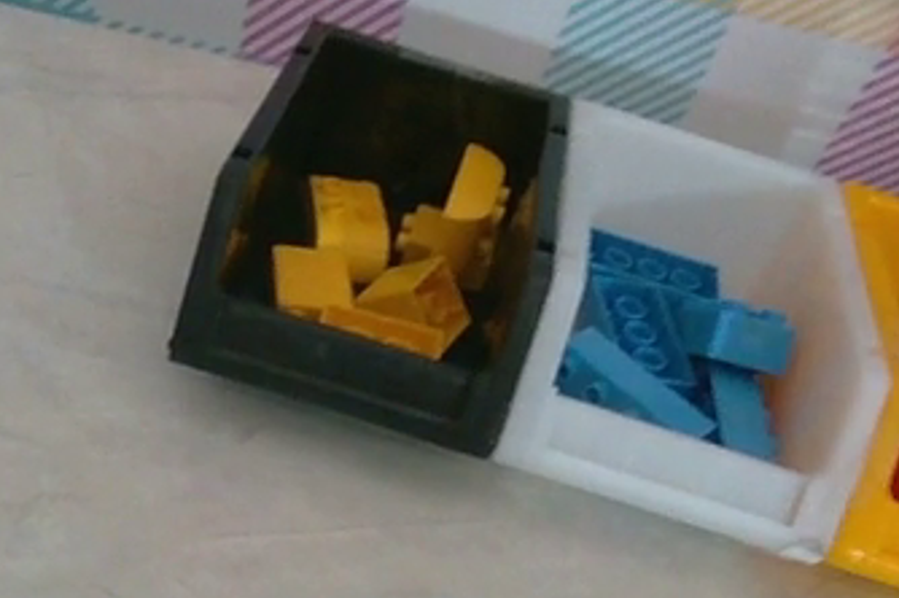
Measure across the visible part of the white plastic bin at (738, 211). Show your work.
Physical size ≈ 12.2 cm
Edge pixels: (551, 285), (887, 393)
Apparent size = √((887 − 551)² + (393 − 285)²) = 353 px
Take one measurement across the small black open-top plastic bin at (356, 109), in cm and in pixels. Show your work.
Physical size ≈ 12.0 cm
Edge pixels: (215, 183), (548, 284)
Apparent size = √((548 − 215)² + (284 − 183)²) = 348 px
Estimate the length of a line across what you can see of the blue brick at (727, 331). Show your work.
Physical size ≈ 4.5 cm
Edge pixels: (680, 321), (793, 347)
Apparent size = √((793 − 680)² + (347 − 321)²) = 116 px
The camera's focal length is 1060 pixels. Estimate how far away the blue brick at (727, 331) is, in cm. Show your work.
Distance from the camera = focal length × physical size / apparent size = 1060 × 4.5 / 116 = 41.1 cm
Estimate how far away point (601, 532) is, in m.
0.395
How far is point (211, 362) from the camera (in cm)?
37.5
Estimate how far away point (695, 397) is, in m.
0.422
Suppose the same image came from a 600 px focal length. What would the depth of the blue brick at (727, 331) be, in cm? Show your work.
Distance from the camera = focal length × physical size / apparent size = 600 × 4.5 / 116 = 23.3 cm
